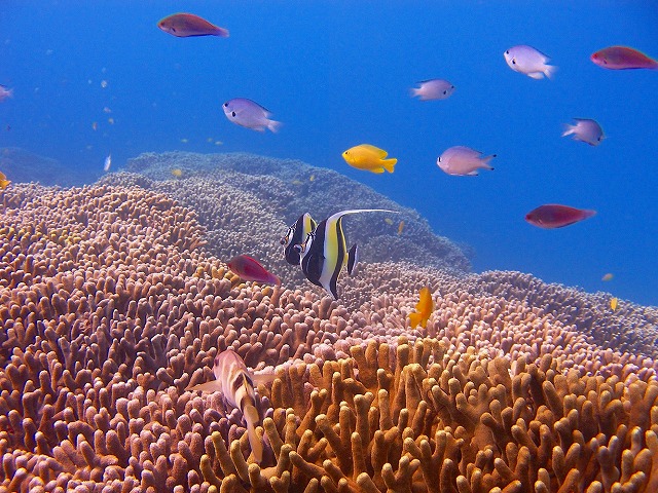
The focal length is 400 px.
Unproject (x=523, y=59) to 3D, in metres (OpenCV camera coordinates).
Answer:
(3.51, -3.38, 7.23)

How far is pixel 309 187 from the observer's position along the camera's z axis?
15078 millimetres

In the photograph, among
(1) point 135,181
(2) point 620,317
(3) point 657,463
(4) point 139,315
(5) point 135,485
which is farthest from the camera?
(1) point 135,181

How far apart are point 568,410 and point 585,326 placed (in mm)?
6123

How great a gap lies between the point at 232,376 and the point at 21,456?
128 cm

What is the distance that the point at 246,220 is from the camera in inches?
338

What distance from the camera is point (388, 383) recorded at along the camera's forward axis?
2.30 meters

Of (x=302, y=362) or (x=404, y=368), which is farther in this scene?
(x=302, y=362)

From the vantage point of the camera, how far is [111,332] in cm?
329

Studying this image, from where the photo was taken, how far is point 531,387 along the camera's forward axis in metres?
2.20

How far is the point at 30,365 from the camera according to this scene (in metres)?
3.02

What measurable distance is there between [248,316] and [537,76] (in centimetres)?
673

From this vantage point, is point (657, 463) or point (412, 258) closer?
point (657, 463)

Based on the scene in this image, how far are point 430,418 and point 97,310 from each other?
2.85 meters

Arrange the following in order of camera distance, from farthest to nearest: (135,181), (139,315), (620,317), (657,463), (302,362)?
(135,181), (620,317), (139,315), (302,362), (657,463)

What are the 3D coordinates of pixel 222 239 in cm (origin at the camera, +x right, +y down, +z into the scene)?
(-193, -12, 728)

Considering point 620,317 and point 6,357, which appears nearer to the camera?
point 6,357

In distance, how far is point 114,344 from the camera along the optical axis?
319 cm

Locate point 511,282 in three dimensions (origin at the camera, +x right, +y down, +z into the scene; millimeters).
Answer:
(3573, 715, 7852)

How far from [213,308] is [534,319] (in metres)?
4.17

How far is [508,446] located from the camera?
1856 millimetres

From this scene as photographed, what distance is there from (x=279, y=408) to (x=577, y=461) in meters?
1.53

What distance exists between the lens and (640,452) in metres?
1.79
